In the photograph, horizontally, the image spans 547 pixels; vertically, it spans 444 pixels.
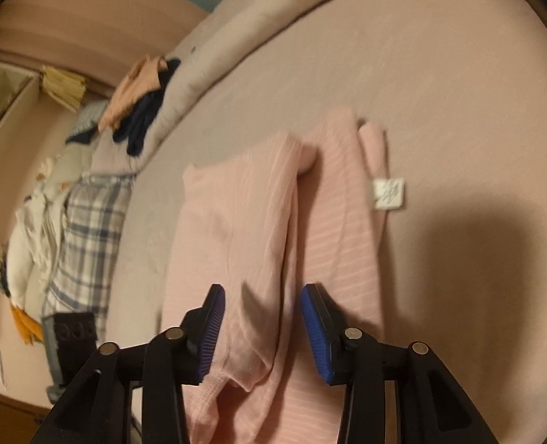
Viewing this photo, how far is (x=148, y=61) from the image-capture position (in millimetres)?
402

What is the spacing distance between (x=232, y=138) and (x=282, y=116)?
0.072m

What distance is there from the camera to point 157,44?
0.714 m

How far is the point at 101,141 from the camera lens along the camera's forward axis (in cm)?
59.3

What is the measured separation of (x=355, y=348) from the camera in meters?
0.066

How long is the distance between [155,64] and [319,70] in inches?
17.52

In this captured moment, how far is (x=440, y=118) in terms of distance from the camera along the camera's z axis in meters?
0.091

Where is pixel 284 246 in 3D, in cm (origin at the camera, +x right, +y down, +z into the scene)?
(0.6, 1.3, 12.5)

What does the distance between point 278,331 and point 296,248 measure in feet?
0.155

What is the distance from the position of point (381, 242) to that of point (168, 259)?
0.805 ft

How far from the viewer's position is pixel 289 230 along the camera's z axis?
12.8 centimetres

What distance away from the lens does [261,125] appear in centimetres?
20.0

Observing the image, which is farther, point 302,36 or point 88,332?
point 302,36

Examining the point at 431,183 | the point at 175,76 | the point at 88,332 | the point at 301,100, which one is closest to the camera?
the point at 431,183

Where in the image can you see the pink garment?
[265,237]

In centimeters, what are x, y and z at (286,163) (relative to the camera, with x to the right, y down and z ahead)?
(0.8, -3.3, 12.8)

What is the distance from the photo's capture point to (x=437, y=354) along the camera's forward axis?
0.065 metres

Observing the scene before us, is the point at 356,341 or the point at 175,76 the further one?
the point at 175,76
